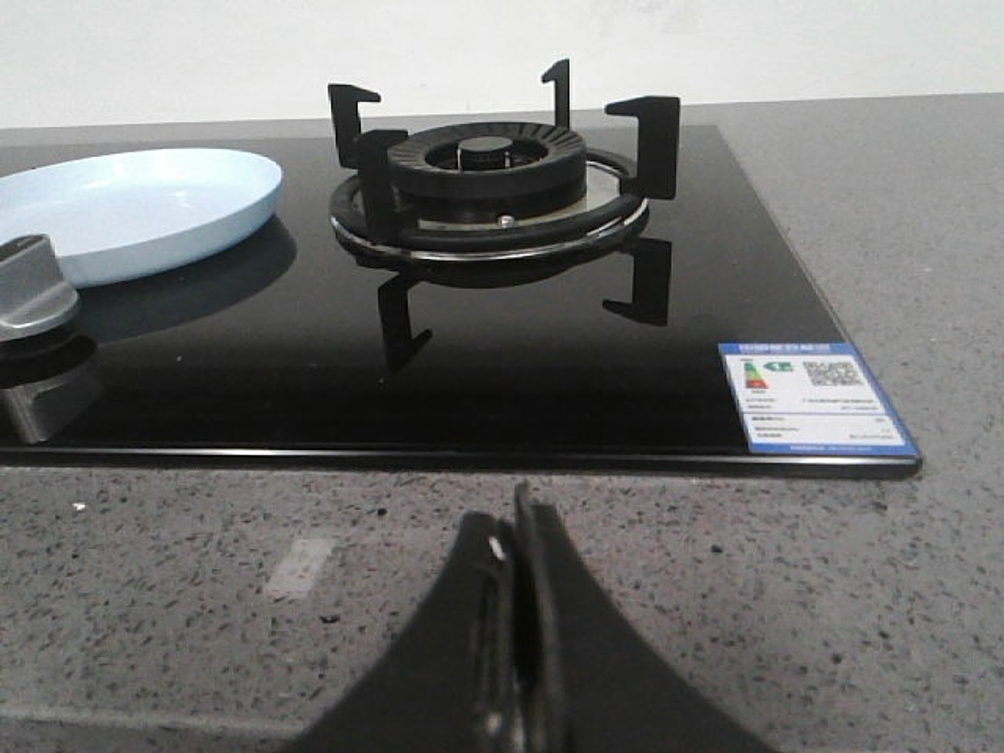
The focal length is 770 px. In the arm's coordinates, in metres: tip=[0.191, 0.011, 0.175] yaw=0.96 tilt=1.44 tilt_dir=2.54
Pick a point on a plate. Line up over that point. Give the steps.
Plate: pixel (127, 215)
Spot straight below the gripper: below the picture
Error right in the picture ~ -0.218 m
Error up in the picture ~ 0.336 m
Picture right, in the arm's axes = (cos(yaw), sin(yaw)) = (cos(0.96), sin(0.96)) = (0.574, 0.819)
Picture up, in the arm's axes = (-sin(yaw), cos(yaw)) = (-0.819, 0.574)
Move = error right * picture right + error up * picture up = -0.218 * (0.574, 0.819) + 0.336 * (-0.819, 0.574) = (-0.400, 0.014) m
Goal = tip + move = (0.191, 0.011) + (-0.400, 0.014) = (-0.209, 0.025) m
Length of the move = sqrt((-0.400)**2 + 0.014**2) = 0.400 m
Lined up before moving (within 0.02 m)? 0.400 >= 0.02, so no
